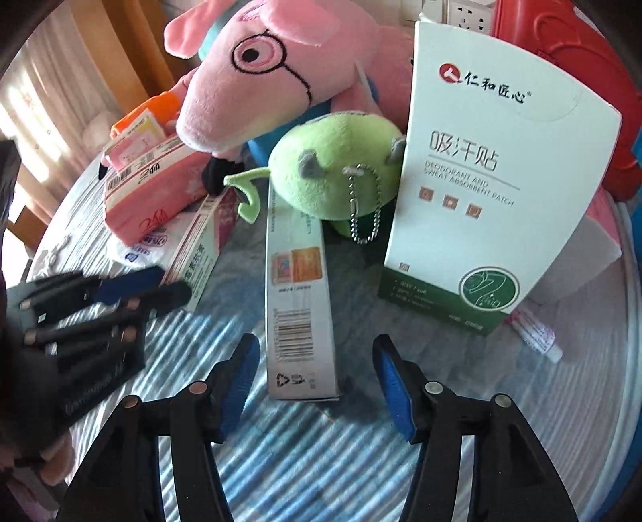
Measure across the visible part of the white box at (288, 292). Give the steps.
Real size ≈ 3.2 cm
Edge pixels: (265, 294), (328, 291)
Size in pixels = sqrt((328 - 265)^2 + (294 - 291)^2) = 63 px
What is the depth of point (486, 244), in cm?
8.2
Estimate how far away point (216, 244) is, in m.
0.174
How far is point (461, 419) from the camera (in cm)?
6.1
